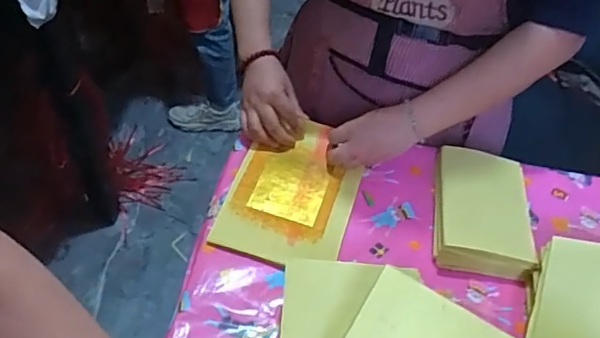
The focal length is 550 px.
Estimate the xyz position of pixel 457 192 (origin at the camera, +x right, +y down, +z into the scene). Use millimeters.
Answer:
(210, 31, 738)

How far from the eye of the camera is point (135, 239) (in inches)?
60.33

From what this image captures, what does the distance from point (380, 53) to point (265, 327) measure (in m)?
0.408

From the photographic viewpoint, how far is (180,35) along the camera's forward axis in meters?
1.974

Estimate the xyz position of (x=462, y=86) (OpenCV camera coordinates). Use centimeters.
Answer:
(20.7, -10.5, 70.4)

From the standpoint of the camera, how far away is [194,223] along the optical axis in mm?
1564

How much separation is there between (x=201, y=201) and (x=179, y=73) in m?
0.658

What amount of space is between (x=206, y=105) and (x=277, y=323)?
1248mm

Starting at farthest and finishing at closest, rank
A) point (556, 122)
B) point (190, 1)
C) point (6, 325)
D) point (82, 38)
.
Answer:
point (82, 38) → point (190, 1) → point (556, 122) → point (6, 325)

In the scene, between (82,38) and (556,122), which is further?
(82,38)

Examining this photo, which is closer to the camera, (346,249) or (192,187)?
(346,249)

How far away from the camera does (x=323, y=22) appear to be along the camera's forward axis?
2.838ft

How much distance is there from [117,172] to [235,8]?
3.284 feet

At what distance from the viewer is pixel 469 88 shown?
2.291 ft

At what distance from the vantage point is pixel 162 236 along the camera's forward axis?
1.541 metres

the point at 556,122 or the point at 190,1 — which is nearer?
the point at 556,122

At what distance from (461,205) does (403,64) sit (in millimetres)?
211

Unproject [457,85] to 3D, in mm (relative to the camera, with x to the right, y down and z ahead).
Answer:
(201, -107, 705)

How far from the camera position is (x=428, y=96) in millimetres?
718

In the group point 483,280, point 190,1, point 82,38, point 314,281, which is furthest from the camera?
point 82,38

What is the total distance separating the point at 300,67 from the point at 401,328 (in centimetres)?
50.8

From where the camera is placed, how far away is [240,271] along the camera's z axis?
0.665m

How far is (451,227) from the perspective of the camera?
28.28 inches
